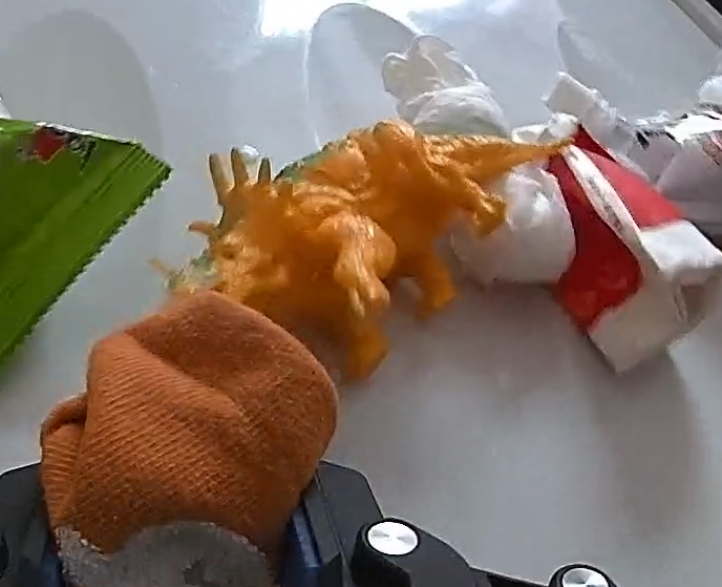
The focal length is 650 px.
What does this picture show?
A black gripper is at a piece of orange-brown ribbed fabric on a shiny white surface, with an orange toy dinosaur, a green packet and some crumpled white and red items nearby.
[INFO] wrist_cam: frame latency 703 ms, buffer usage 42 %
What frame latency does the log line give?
703 ms
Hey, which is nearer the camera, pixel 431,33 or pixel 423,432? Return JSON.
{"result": "pixel 423,432"}
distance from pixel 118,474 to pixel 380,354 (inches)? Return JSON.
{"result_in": 3.1}
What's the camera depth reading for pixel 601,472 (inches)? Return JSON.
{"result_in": 5.8}
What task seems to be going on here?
The gripper seems to be picking up or moving a piece of fabric from among scattered items.
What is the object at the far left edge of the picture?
It is a shiny green packet with a zigzag edge.
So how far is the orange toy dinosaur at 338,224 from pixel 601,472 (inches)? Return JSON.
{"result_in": 3.5}
